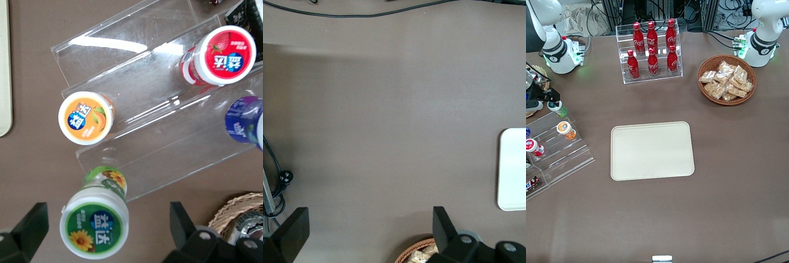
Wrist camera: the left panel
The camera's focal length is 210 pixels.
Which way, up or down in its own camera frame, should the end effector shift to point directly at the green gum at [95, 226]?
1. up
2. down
2
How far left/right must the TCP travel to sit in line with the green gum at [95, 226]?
left by 0.5 in
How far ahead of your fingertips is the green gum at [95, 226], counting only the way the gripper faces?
0.2 in
